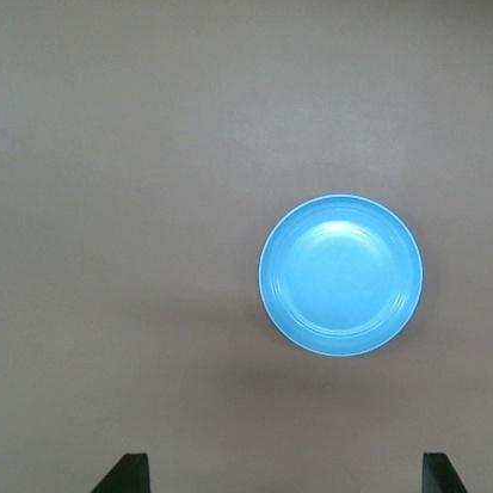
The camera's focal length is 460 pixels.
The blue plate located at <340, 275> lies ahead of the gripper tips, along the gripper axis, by 0.42 m.
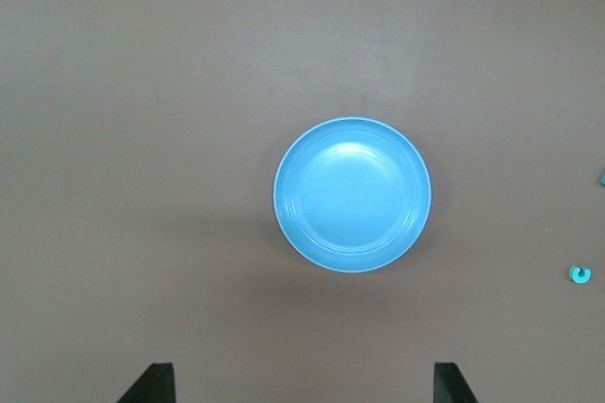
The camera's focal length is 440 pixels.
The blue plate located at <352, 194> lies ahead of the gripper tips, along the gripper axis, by 0.41 m.
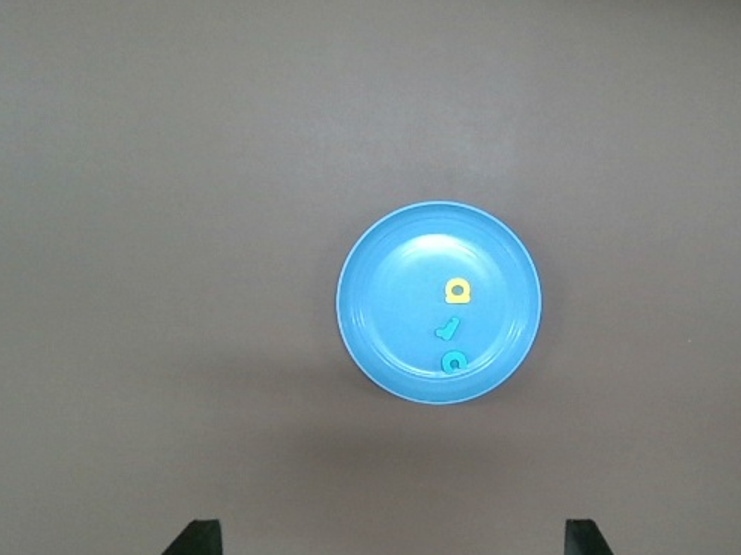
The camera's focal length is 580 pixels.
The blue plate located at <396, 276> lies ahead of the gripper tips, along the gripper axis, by 0.42 m.
